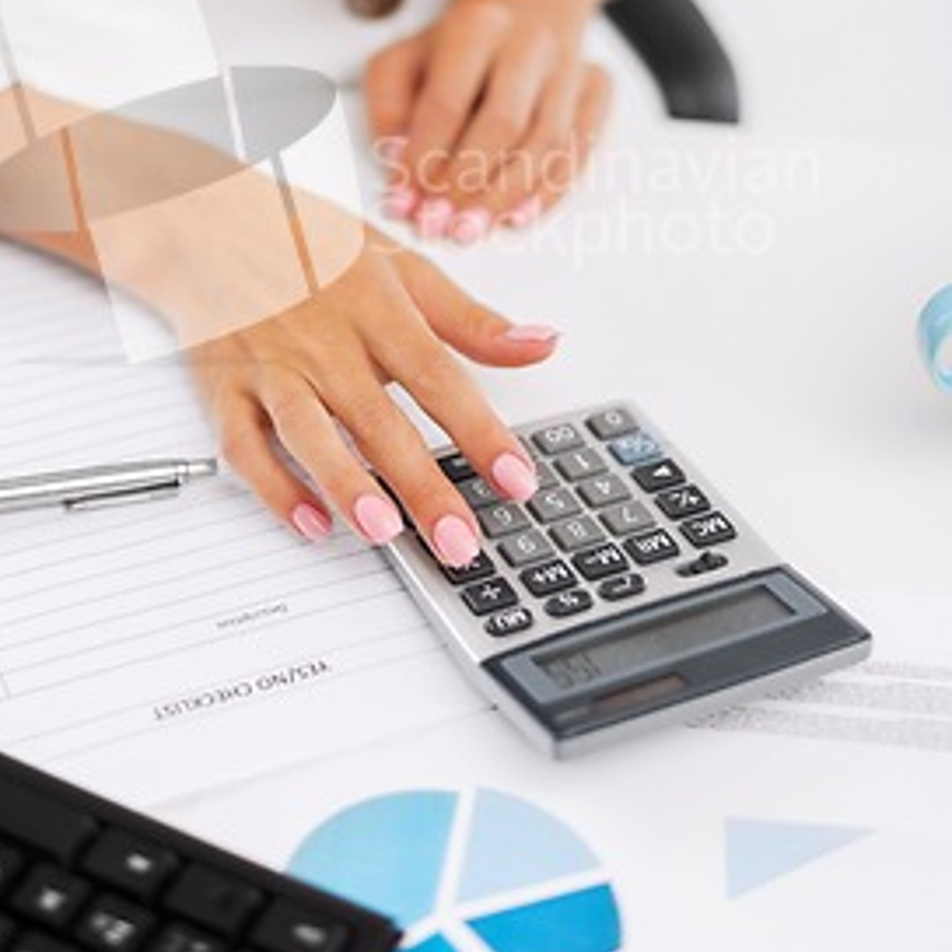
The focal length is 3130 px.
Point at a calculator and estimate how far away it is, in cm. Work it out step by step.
Location: (617, 589)
Edges: (397, 540), (869, 649)
Size in the image = sqrt((869 - 397)**2 + (649 - 540)**2) = 484 px
Actual size ~ 13.3 cm
Depth = focal length * actual size / size in the image = 3130 * 13.3 / 484 = 86.0 cm
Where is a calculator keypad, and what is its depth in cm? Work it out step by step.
Location: (586, 526)
Edges: (442, 575), (701, 488)
Size in the image = sqrt((701 - 442)**2 + (575 - 488)**2) = 273 px
Actual size ~ 7.7 cm
Depth = focal length * actual size / size in the image = 3130 * 7.7 / 273 = 88.3 cm
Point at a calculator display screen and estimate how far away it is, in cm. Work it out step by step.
Location: (666, 638)
Edges: (547, 673), (785, 603)
Size in the image = sqrt((785 - 547)**2 + (673 - 603)**2) = 248 px
Actual size ~ 6.7 cm
Depth = focal length * actual size / size in the image = 3130 * 6.7 / 248 = 84.6 cm
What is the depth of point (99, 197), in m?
1.044
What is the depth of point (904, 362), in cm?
97.6
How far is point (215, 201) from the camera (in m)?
1.045
